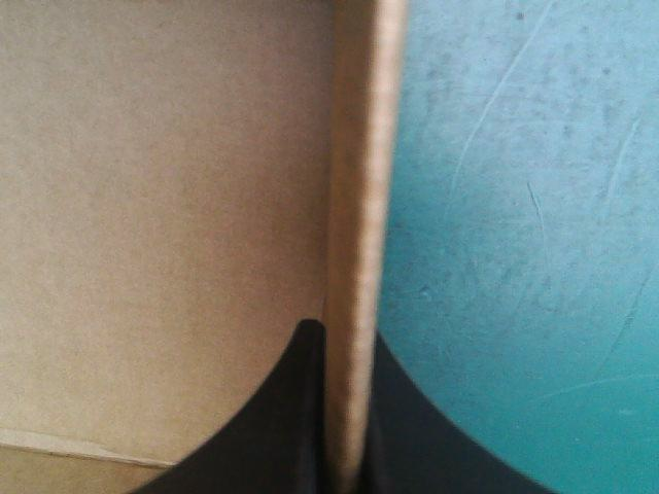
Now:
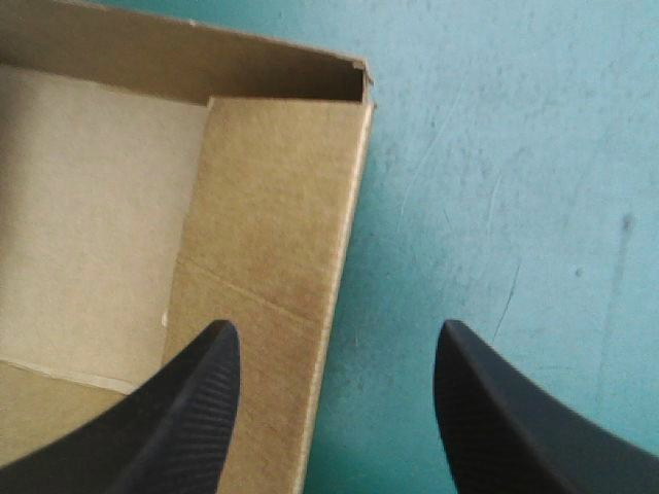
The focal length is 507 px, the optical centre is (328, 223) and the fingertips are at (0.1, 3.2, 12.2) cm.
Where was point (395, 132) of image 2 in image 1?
[448, 31]
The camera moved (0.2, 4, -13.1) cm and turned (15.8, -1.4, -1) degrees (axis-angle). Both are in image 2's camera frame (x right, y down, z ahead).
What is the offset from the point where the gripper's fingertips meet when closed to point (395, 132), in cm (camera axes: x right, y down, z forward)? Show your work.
Same point in image 1: (448, 31)
Lens distortion: small
With the camera's turn undone = (448, 31) rotated by (-15.8, 1.4, 1) degrees = (455, 181)
Shift in x = 455 - 395 = 60 px
Pixels from centre = 455 - 328 = 127 px
Depth = (focal length × move right - pixels from centre × move ahead) / shift = (507 × 0.2 - 127 × (-13.1)) / 60 = (101.4 - (-1663.7)) / 60 = 1765.1 / 60 = 29.4 cm
Right of the camera = (x - centre x) × depth / focal length = (395 - 328) × 29.4 / 507 = 3.9 cm
Down from the camera = (y - centre y) × depth / focal length = (132 - 223) × 29.4 / 507 = -5.3 cm
From the fingertips = (right, down, depth) - fingertips = (3.9, -5.3, 29.4) - (0.1, 3.2, 12.2) = (3.8, -8.5, 17.2) cm
Would the fingertips close on that exact spot? no
